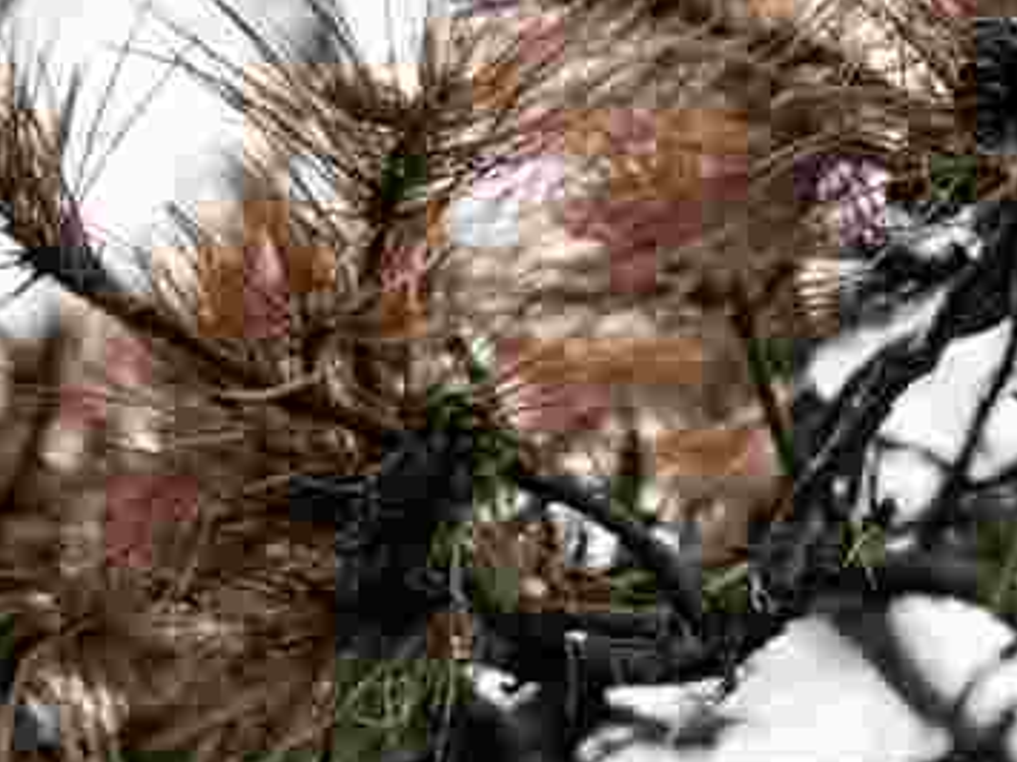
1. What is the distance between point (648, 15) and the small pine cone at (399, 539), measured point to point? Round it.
Around 15 cm.
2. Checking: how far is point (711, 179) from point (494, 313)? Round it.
Straight line: 7 cm.
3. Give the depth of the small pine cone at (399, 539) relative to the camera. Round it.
Looks like 95 cm.
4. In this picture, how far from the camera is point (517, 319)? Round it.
That's 96 cm.
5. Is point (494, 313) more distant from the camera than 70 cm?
Yes.
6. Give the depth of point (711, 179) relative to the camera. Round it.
Approximately 100 cm.
